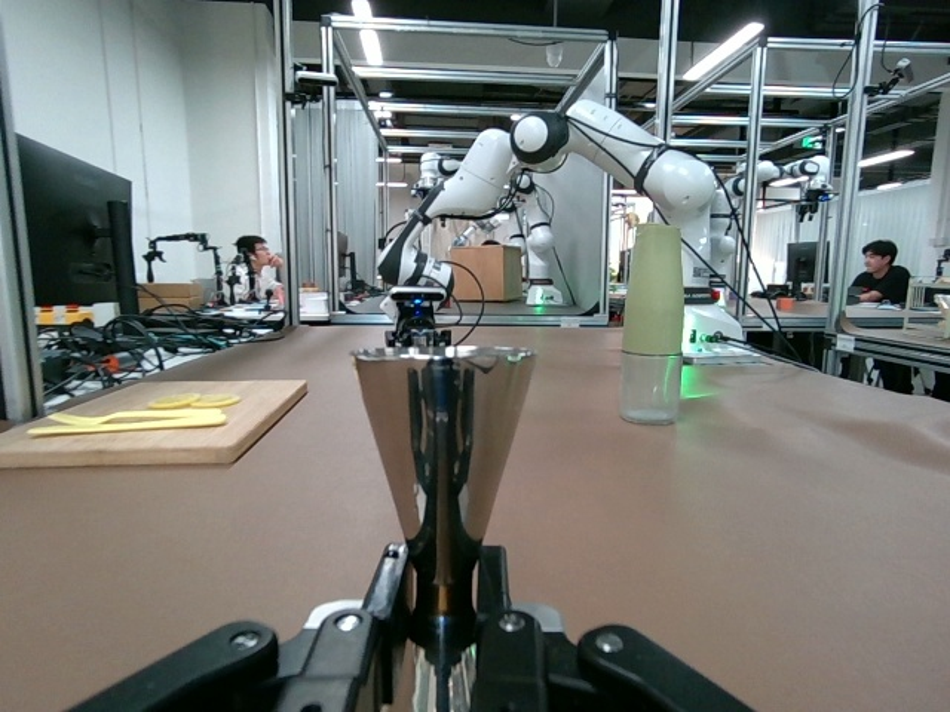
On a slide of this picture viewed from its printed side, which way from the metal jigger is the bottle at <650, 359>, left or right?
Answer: right
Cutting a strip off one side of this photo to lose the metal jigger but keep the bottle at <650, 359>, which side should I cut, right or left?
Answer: left
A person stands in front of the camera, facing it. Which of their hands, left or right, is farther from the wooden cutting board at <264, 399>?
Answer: left
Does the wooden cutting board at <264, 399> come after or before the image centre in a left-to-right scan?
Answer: before
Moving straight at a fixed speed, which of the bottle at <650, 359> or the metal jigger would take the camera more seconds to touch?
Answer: the bottle
